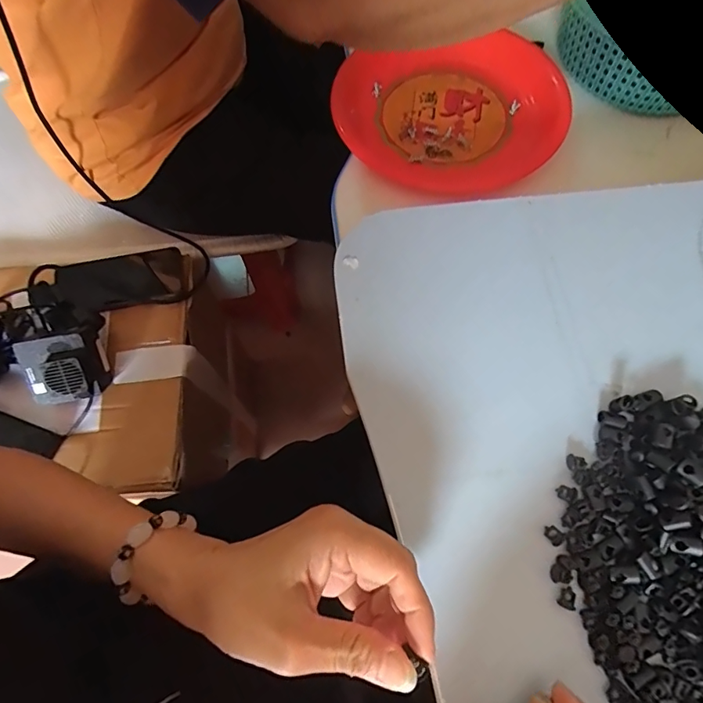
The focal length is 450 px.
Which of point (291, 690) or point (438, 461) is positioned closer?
point (438, 461)

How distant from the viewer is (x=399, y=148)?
1.450ft

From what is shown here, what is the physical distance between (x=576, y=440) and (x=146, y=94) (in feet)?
1.754

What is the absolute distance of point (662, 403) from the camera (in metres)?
0.288

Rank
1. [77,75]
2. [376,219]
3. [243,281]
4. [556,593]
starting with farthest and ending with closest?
[243,281] > [77,75] > [376,219] > [556,593]

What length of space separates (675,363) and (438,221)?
19.0cm

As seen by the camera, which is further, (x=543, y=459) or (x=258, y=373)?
(x=258, y=373)

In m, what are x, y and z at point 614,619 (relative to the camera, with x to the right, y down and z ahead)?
(0.146, 0.149, 0.247)

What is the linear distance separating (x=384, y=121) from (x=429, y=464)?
0.348 meters

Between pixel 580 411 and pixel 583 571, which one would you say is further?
pixel 580 411

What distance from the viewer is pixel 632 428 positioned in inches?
11.30

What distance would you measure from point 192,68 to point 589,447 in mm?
550

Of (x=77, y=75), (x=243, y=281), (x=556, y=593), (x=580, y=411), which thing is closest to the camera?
(x=556, y=593)

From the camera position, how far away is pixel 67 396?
0.495 m

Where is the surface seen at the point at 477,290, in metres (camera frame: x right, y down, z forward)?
(0.092, -0.045, 0.326)

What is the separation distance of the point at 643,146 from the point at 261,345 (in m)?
0.814

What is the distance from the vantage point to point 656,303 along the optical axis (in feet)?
1.044

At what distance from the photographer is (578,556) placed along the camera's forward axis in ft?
0.857

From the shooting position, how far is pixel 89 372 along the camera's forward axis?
0.508m

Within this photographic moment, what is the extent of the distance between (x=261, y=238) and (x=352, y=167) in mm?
269

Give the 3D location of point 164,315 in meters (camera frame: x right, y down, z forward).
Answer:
(-0.243, -0.046, 0.580)

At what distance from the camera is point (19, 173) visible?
0.705 meters

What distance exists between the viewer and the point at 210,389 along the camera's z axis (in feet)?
2.109
